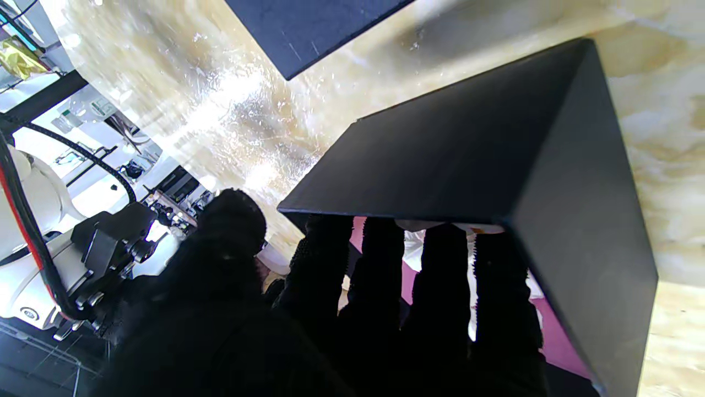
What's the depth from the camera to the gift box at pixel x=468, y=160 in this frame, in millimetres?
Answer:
The depth is 86 millimetres.
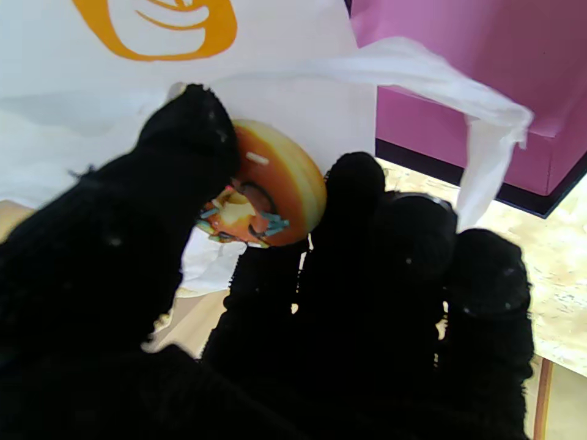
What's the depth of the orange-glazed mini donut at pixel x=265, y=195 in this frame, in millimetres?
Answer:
The depth is 100 millimetres.
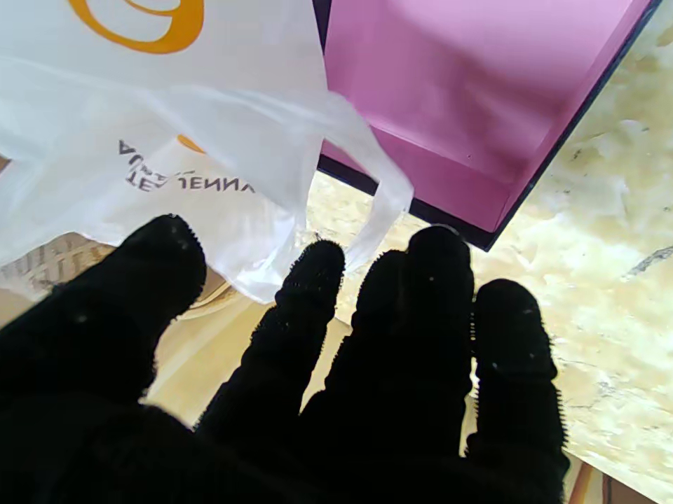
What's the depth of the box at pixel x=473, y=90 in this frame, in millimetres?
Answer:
The depth is 243 millimetres.
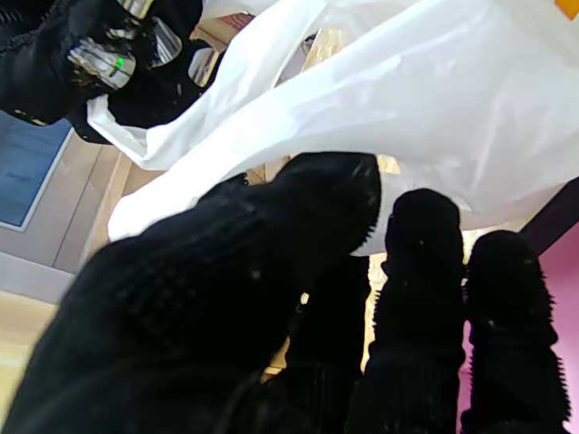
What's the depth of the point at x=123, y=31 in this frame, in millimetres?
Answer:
The depth is 128 millimetres.
